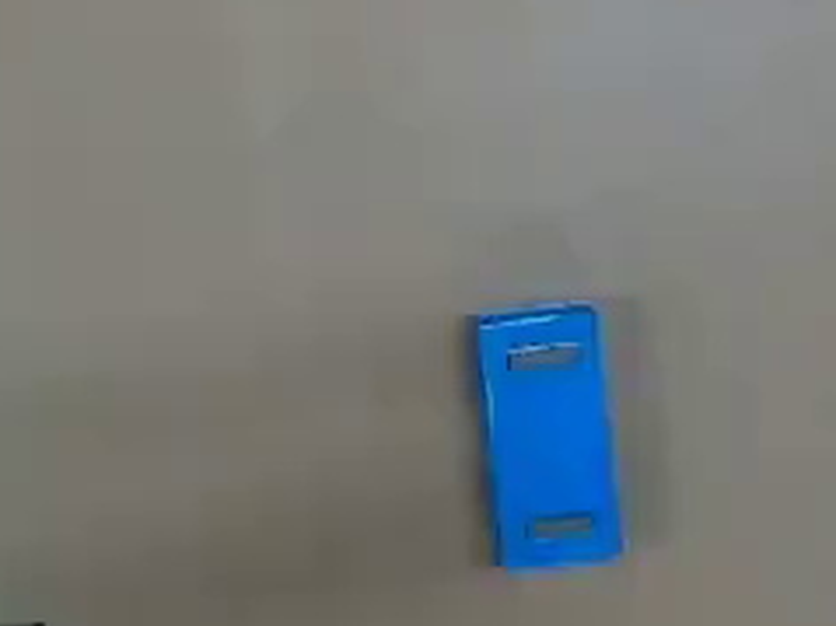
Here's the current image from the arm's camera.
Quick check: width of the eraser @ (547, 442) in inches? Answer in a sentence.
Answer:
I'd put it at 2.2 in.
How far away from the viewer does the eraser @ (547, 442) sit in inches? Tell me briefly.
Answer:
Maybe 22.5 in.
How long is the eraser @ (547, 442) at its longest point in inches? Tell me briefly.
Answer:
around 4.4 in
